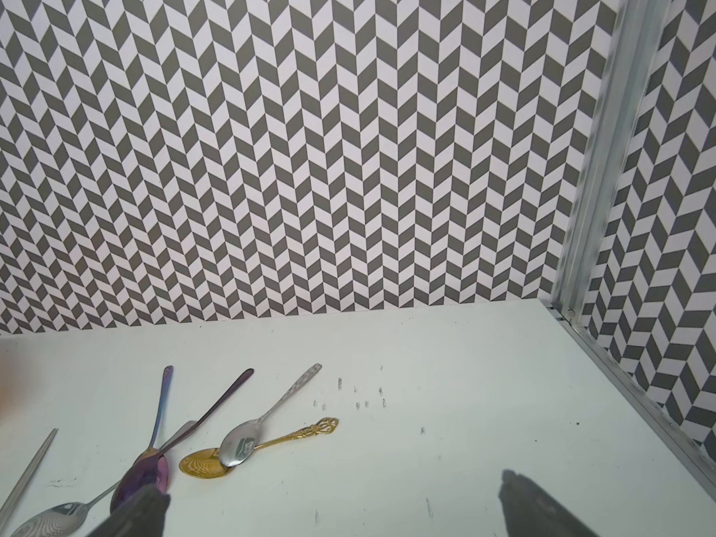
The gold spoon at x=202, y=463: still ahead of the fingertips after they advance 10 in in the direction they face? no
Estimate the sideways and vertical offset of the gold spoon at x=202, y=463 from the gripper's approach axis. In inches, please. left: 4.5 in / down: 8.3 in
